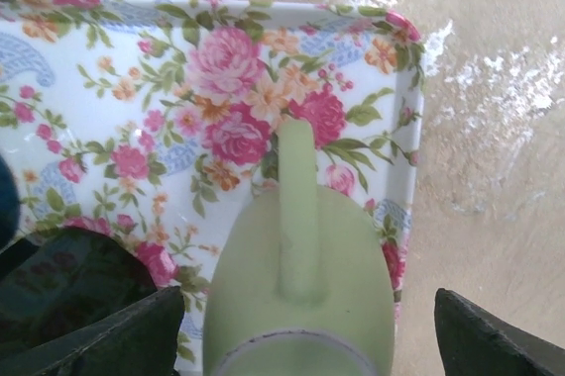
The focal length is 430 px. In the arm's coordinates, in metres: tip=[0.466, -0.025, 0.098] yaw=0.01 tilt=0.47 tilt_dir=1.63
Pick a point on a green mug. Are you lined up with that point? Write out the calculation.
Green mug: pixel (299, 317)
Where the gripper would land: (308, 298)
Offset right in the picture: about -0.001 m
Offset up in the picture: about 0.007 m (measured in the arm's xy plane; from this camera angle, the point appears below the landing spot)
Picture right, in the arm's axes = (cos(yaw), sin(yaw)) = (cos(0.01), sin(0.01)) = (1.000, 0.010)
Picture up, in the arm's axes = (-sin(yaw), cos(yaw)) = (-0.010, 1.000)
Move = offset right * picture right + offset up * picture up = -0.001 * (1.000, 0.010) + 0.007 * (-0.010, 1.000) = (-0.001, 0.007) m
New position = tip + move = (0.466, -0.025) + (-0.001, 0.007) = (0.465, -0.018) m
Distance to move = sqrt((-0.001)^2 + 0.007^2) = 0.007 m
Lined up (within 0.02 m)? 0.007 < 0.02, so yes
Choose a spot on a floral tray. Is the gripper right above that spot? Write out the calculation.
Floral tray: pixel (128, 92)
Where the gripper would land: (308, 298)
Offset right in the picture: about -0.088 m
Offset up in the picture: about 0.063 m
Picture right, in the arm's axes = (cos(yaw), sin(yaw)) = (cos(0.01), sin(0.01)) = (1.000, 0.010)
Picture up, in the arm's axes = (-sin(yaw), cos(yaw)) = (-0.010, 1.000)
Move = offset right * picture right + offset up * picture up = -0.088 * (1.000, 0.010) + 0.063 * (-0.010, 1.000) = (-0.089, 0.062) m
New position = tip + move = (0.466, -0.025) + (-0.089, 0.062) = (0.377, 0.037) m
Distance to move = sqrt((-0.089)^2 + 0.062^2) = 0.108 m
Lined up (within 0.02 m)? 0.108 >= 0.02, so no
